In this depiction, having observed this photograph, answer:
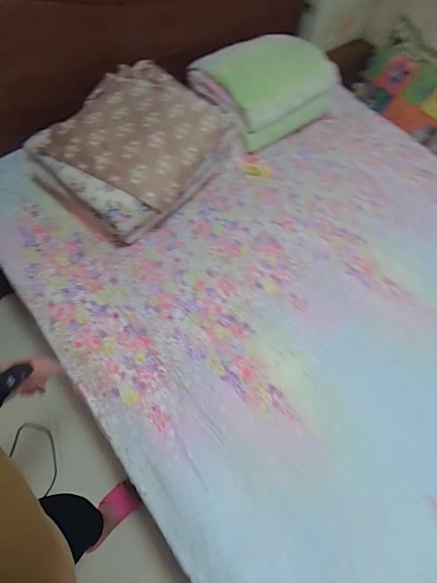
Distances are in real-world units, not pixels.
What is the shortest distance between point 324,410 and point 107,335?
2.233 ft

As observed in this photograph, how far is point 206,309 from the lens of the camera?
109.3 cm

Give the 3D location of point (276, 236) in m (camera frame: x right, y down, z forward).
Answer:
(0.222, -0.209, 1.255)

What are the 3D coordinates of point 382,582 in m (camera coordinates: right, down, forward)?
(0.373, 0.664, 0.752)

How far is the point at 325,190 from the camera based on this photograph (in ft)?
4.599

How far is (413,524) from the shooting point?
808mm

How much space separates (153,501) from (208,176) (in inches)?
43.68

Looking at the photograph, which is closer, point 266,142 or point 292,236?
point 292,236

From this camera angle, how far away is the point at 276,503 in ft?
2.692

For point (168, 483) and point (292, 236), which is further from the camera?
point (292, 236)

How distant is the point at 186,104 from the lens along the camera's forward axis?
114.2cm

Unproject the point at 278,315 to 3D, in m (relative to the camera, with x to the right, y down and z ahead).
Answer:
(0.200, 0.080, 1.106)

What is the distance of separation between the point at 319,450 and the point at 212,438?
0.287 m

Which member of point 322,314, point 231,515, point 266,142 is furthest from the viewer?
point 266,142

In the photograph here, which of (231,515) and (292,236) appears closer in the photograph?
(231,515)

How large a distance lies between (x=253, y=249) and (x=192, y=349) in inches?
17.54

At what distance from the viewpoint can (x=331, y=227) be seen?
1253 millimetres

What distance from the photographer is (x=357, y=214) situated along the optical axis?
1307 millimetres

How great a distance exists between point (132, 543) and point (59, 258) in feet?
3.602

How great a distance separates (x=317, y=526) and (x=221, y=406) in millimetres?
362

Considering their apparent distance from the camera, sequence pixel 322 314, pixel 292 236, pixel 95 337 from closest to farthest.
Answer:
1. pixel 95 337
2. pixel 322 314
3. pixel 292 236

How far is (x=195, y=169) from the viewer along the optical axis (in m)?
1.195

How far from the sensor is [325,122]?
1580 millimetres
